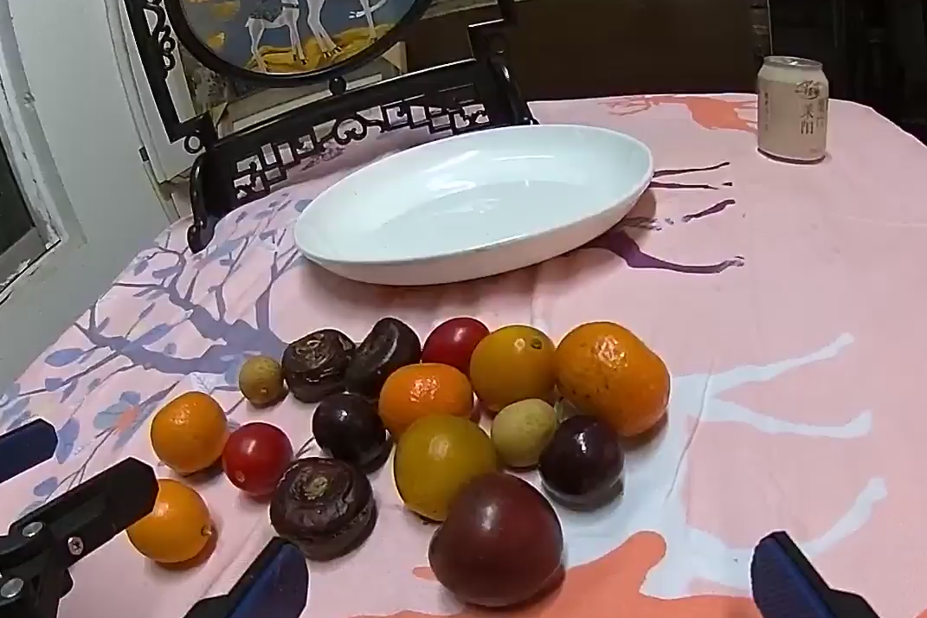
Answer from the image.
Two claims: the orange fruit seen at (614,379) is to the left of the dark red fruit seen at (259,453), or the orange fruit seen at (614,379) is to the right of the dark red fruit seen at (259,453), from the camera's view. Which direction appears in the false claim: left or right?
Left.
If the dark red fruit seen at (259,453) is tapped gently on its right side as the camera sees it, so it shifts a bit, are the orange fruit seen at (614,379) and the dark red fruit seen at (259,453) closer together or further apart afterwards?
Further apart.
